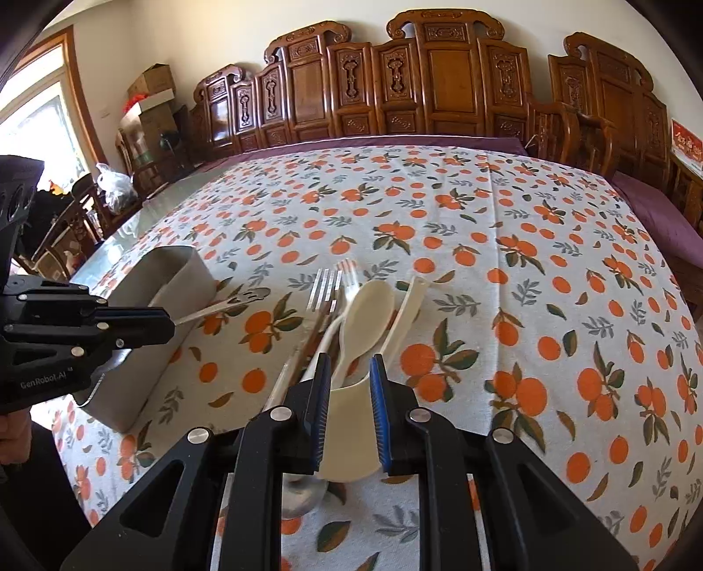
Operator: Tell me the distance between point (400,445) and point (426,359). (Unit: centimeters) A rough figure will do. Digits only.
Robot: 11
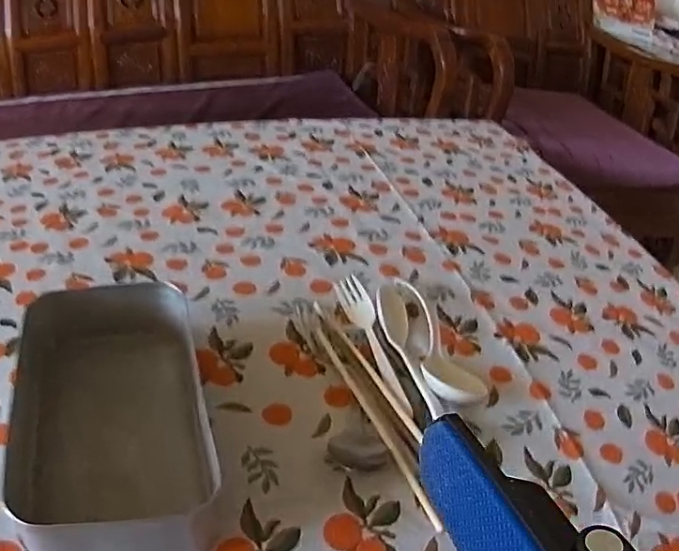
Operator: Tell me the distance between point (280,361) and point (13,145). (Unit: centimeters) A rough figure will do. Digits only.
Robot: 58
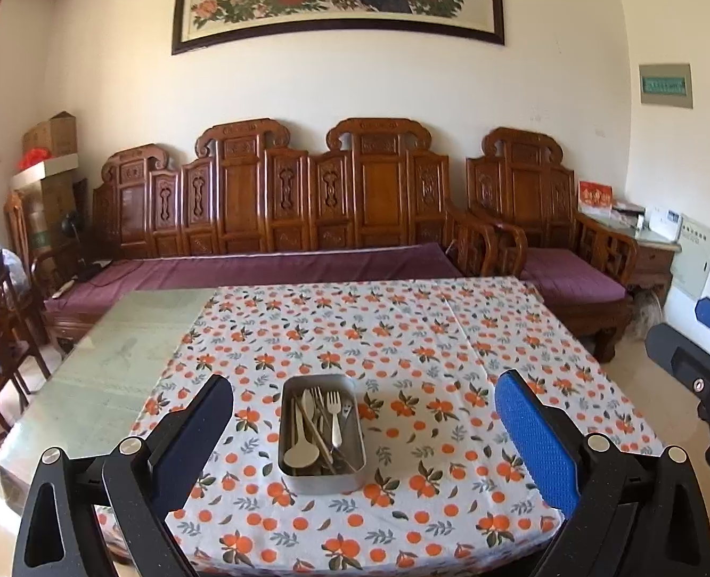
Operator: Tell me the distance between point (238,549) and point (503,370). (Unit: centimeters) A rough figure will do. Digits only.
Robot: 58
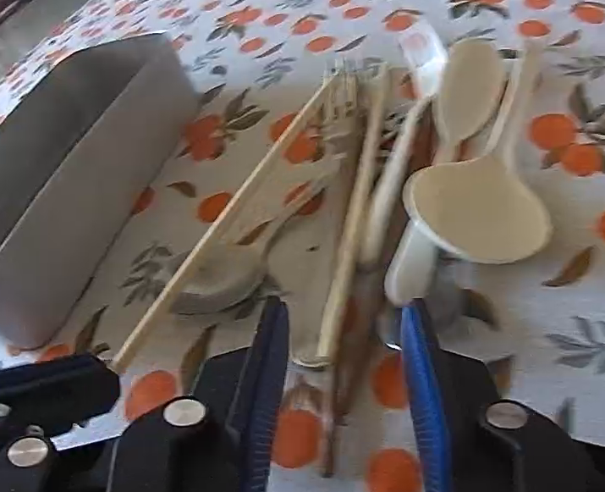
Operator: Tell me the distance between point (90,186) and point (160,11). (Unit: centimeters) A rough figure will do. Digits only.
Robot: 34
